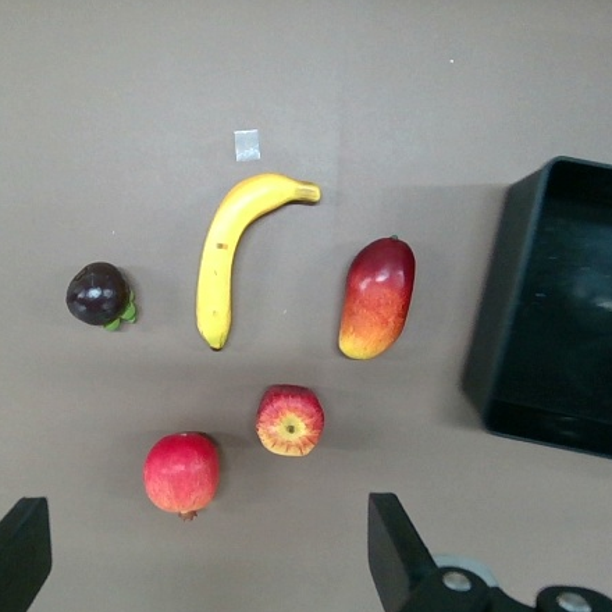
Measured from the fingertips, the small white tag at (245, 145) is four hundred thirty-three millimetres away.
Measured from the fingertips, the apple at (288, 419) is three hundred forty-nine millimetres away.
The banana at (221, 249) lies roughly three hundred sixty-nine millimetres from the fingertips.
